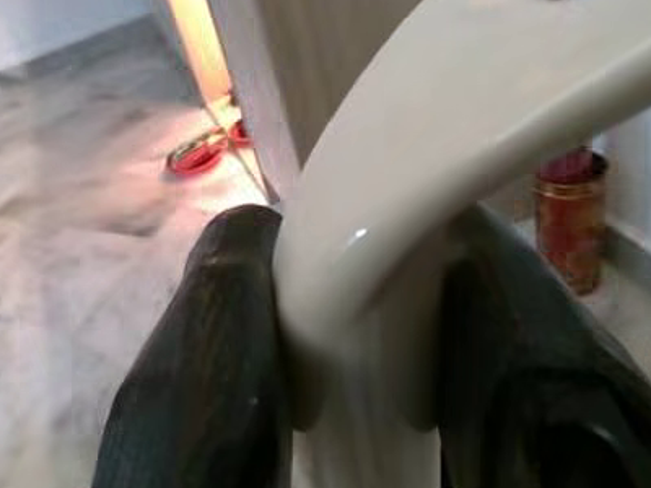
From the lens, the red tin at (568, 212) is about 1.02 meters away.
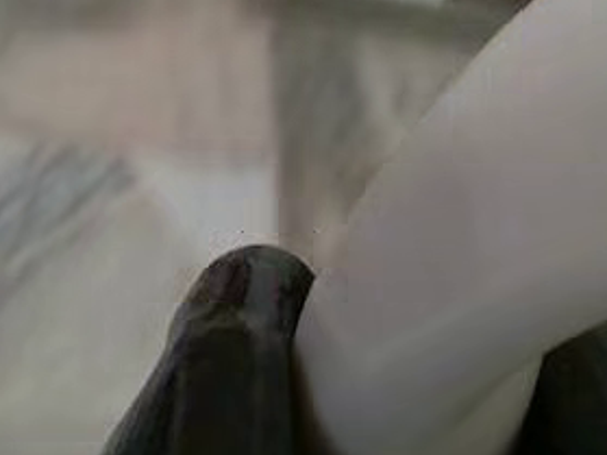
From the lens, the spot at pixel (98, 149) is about 0.72 meters away.
